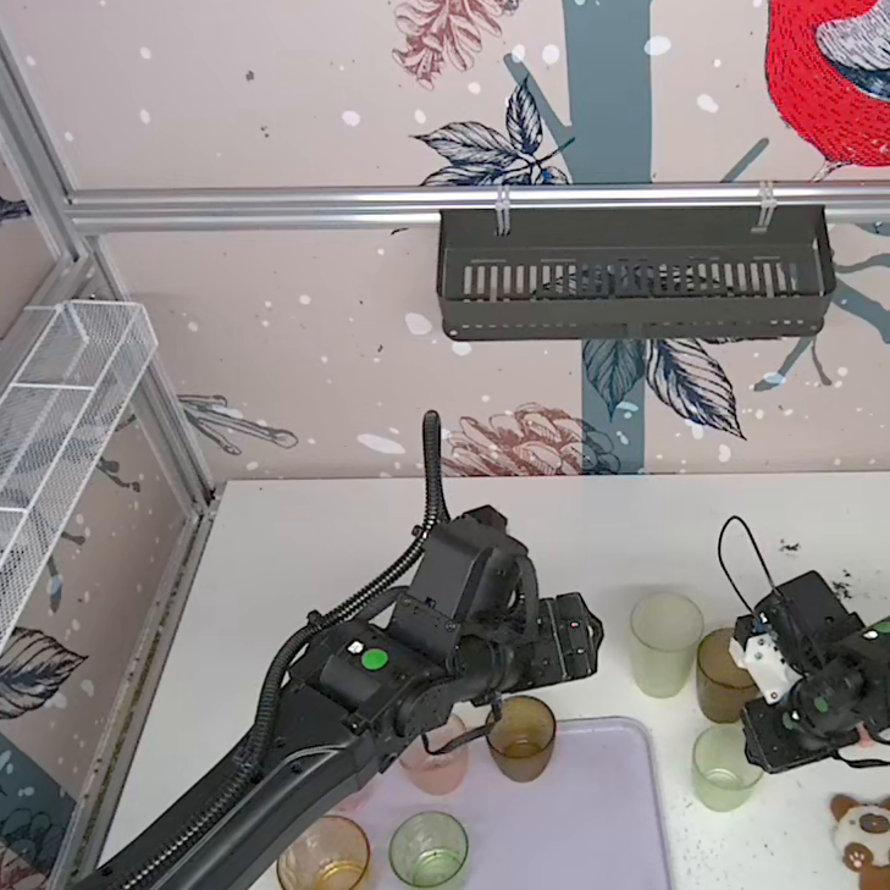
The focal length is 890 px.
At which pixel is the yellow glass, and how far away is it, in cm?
(324, 864), 87.7 cm
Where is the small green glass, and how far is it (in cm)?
(427, 849), 88.5 cm
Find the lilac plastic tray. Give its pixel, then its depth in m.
(570, 871), 0.886 m
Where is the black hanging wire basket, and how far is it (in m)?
(767, 274), 0.952 m
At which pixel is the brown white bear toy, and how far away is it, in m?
(877, 839), 0.876 m
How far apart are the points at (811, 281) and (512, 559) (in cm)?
55.3
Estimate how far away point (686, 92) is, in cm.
89.2
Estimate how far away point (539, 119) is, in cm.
90.7
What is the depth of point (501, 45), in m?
0.859
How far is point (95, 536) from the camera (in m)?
1.035
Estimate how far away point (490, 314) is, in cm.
92.6
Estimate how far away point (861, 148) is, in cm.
93.4
